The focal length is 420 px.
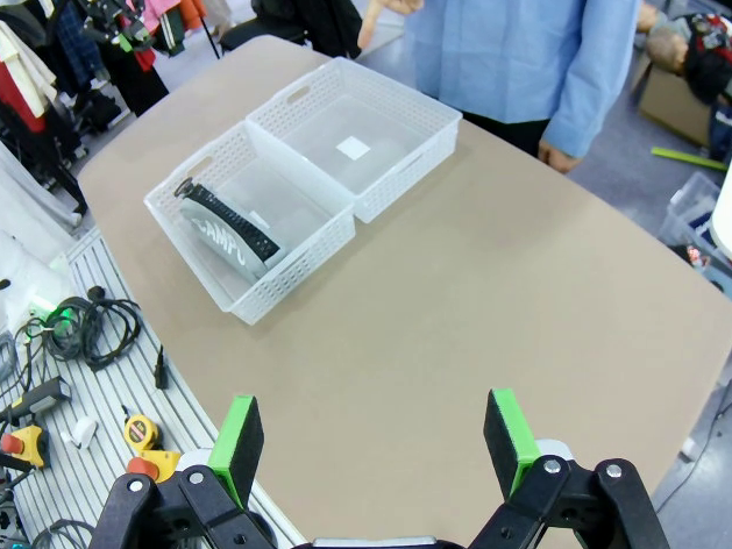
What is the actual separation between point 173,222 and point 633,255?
0.71 m

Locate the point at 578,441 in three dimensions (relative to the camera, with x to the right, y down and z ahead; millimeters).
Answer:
(239, 186, 408)

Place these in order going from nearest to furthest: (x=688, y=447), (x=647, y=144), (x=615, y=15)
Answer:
1. (x=615, y=15)
2. (x=688, y=447)
3. (x=647, y=144)

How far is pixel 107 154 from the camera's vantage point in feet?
2.76

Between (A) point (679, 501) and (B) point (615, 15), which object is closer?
(B) point (615, 15)

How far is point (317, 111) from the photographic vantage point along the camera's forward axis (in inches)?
29.19

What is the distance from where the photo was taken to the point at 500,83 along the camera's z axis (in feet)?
2.05

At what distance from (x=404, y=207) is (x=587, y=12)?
408mm

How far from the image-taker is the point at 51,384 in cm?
66.3

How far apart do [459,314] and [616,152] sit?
1.78 m

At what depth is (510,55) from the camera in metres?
0.57

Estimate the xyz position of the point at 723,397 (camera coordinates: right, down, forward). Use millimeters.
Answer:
(1319, 445, 1107)

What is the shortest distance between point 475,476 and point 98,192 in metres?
0.88

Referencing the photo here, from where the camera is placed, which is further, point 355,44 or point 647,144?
point 355,44

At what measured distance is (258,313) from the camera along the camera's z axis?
53.9 cm

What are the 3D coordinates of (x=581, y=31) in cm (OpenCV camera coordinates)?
(32.8, -37.3, 51.3)

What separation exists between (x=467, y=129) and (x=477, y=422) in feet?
1.52

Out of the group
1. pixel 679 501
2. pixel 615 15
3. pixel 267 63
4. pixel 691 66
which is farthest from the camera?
pixel 691 66

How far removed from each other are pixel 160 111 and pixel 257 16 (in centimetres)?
174.1

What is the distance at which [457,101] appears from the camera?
722mm

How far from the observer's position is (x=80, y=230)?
2.12 m

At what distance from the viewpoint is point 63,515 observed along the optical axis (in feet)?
1.86

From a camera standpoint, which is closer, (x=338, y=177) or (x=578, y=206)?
(x=578, y=206)
